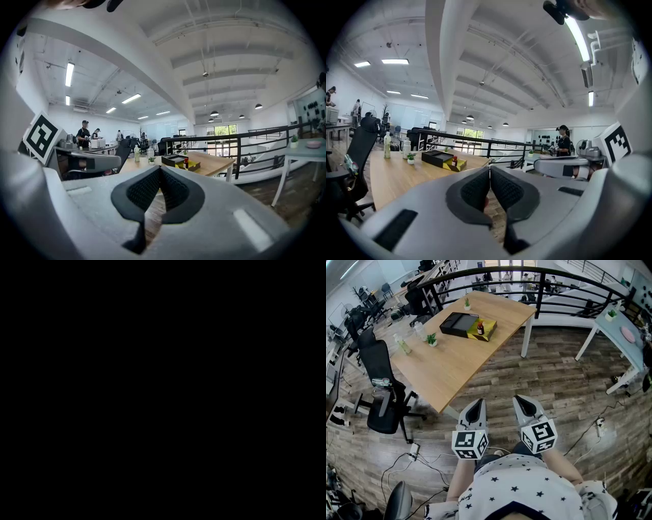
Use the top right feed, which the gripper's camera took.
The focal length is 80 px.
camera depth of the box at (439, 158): 56cm.
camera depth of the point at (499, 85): 351cm.
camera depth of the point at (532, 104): 489cm.
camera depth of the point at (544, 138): 524cm.
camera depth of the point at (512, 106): 548cm.
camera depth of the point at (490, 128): 638cm.
